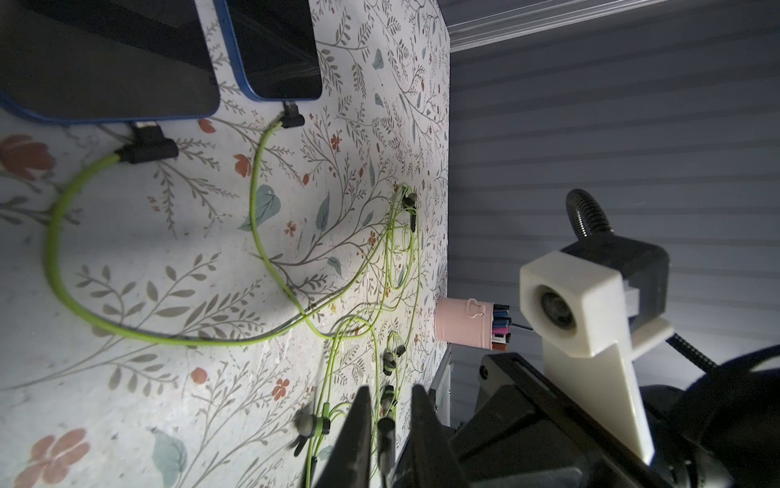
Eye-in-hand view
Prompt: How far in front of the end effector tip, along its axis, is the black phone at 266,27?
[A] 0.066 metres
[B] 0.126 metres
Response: B

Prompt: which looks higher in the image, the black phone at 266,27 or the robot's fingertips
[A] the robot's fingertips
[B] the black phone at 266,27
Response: B

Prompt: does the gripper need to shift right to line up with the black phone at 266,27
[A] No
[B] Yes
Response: A

